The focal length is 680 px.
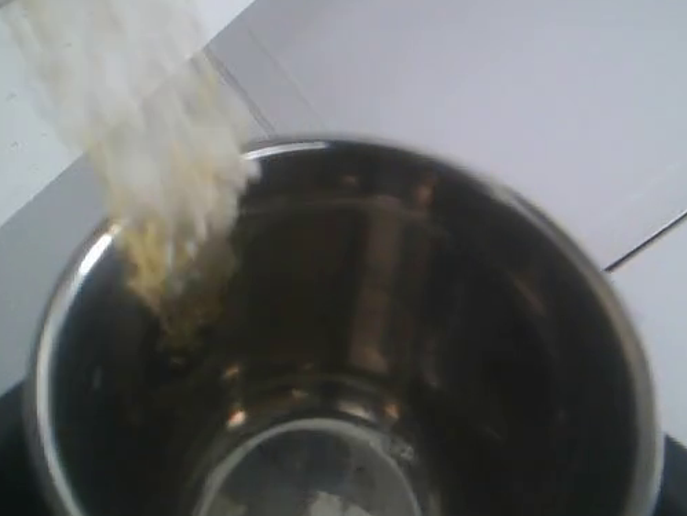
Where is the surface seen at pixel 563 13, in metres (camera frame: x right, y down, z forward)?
(0.268, -0.299, 0.830)

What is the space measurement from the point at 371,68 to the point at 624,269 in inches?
15.78

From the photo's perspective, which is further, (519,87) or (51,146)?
(519,87)

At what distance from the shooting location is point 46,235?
3.011 feet

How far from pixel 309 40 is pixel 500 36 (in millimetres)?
239

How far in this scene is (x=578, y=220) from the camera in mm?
845

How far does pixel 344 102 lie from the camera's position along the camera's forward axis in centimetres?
86.4

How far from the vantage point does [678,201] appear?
832mm

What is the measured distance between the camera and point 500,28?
2.752 feet

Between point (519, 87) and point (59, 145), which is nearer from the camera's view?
point (59, 145)

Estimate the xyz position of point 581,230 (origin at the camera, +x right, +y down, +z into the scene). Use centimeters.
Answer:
(29.4, -3.4, 84.6)

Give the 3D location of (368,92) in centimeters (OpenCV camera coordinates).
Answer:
(3.2, -21.0, 86.0)

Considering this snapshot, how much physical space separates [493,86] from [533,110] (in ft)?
0.190

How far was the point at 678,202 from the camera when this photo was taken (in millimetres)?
832

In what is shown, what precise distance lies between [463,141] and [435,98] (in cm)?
6.4

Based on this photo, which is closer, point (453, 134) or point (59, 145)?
point (59, 145)

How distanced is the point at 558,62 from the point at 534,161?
0.404ft

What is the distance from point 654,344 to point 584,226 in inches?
6.59

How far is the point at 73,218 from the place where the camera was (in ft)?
2.991

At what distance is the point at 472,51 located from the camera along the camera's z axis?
2.768 ft

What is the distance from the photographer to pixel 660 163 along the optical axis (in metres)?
0.831
